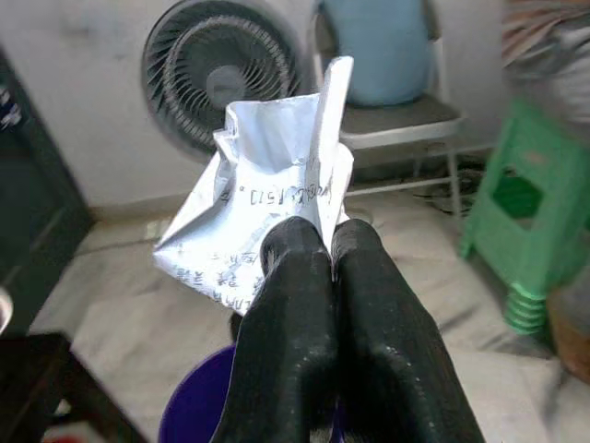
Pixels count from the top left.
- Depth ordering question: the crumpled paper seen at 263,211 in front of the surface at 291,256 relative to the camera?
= Nope
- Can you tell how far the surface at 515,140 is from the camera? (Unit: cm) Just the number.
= 87.8
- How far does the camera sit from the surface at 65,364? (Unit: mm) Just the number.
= 543
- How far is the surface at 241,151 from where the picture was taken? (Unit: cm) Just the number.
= 12.8
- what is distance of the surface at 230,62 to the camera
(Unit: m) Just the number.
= 0.572
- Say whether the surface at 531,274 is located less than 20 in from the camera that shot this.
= Nope
